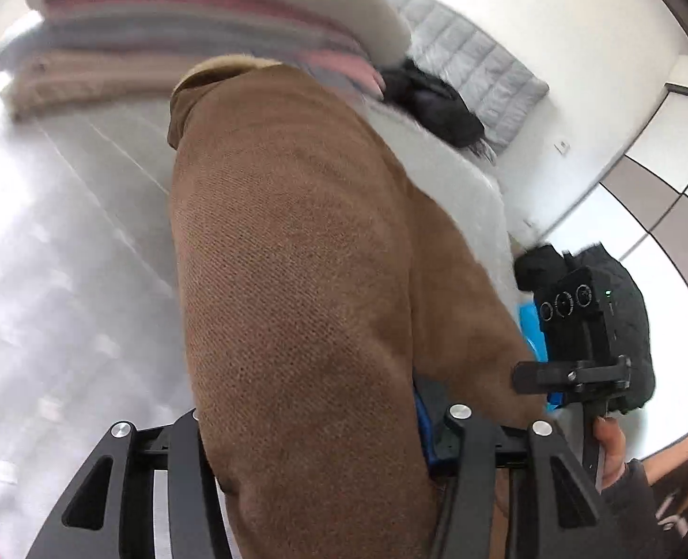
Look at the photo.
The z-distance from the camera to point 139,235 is 20.8 cm.
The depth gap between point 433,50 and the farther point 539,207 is 41.7 cm.
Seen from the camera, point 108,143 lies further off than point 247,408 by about 18.0 cm.
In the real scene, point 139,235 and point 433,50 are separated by 181.0 cm, point to point.
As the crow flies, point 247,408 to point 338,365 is 2.5 cm.
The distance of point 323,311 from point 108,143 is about 37.7 cm.
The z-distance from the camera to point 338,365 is 7.1 cm.
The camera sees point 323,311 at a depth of 7.7 cm.
